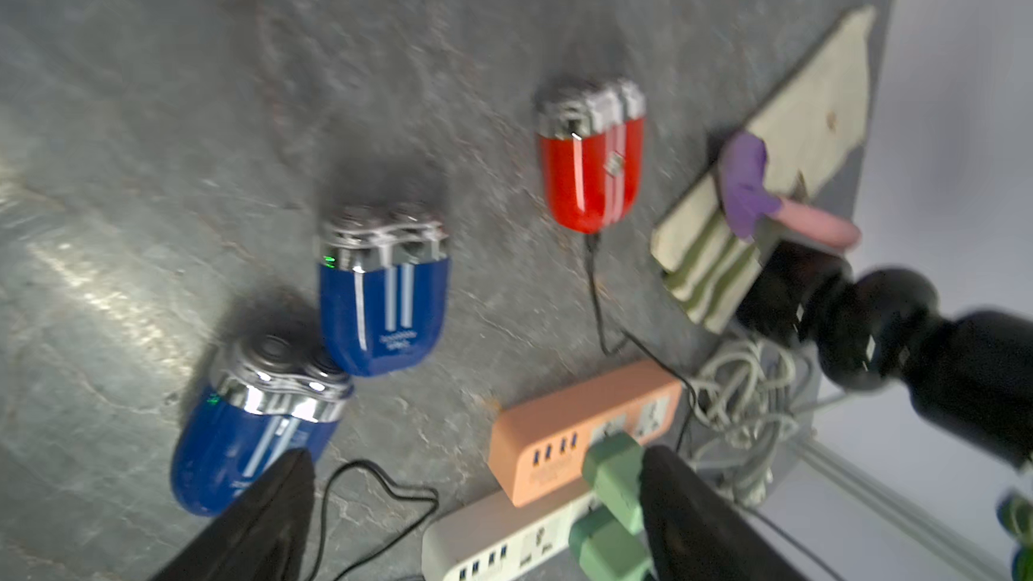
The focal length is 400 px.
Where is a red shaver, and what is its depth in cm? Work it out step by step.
Pixel: (591, 123)
Edge pixels: (592, 86), (592, 233)
Size in pixels = 233 − 86 = 147 px
True size ≈ 6.8 cm
Depth = focal length × true size ÷ size in pixels = 400 × 6.8 ÷ 147 = 18.5 cm
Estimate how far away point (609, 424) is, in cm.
28.1
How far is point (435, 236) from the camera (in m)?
0.16
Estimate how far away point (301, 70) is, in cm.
14.8
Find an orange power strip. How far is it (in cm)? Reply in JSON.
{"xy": [544, 434], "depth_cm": 25.3}
